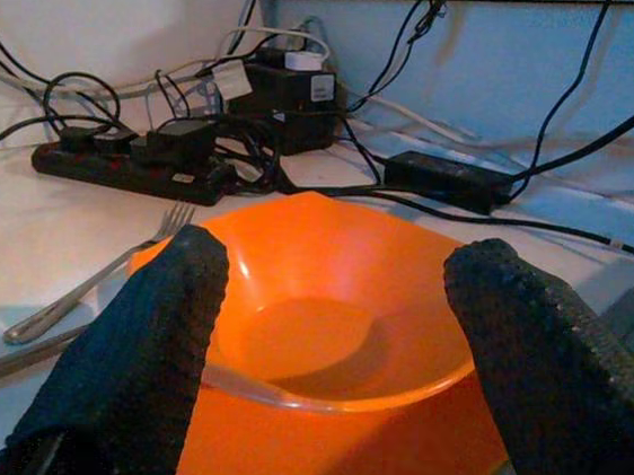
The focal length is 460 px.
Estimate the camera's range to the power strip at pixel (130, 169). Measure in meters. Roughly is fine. Seen from the camera, the power strip at pixel (130, 169) lies at a depth of 0.49 meters.
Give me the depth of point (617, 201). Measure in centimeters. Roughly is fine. Measured from the camera, point (617, 201) is 41 centimeters away.
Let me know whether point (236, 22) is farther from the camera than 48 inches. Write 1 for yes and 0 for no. 0
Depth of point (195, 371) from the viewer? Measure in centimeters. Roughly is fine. Looking through the camera, point (195, 371) is about 8 centimeters away.
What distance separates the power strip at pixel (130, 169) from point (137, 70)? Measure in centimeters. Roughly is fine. Straight-line distance, the power strip at pixel (130, 169) to point (137, 70): 25 centimeters.
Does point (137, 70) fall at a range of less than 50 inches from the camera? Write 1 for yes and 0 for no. 1
